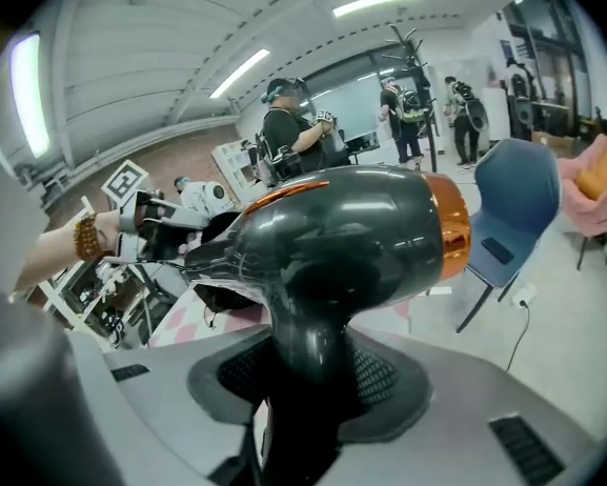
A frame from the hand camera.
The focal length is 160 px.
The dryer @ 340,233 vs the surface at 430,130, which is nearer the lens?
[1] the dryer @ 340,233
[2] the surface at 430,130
[1]
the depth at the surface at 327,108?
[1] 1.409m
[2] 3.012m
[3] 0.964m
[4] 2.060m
[2]
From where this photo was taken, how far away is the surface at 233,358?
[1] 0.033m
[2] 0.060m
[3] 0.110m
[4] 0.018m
[2]
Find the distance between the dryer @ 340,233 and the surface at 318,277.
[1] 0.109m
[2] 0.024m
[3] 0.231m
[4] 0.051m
[2]
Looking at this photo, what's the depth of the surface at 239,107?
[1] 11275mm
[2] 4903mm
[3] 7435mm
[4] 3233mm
[4]
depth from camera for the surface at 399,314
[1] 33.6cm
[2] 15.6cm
[2]
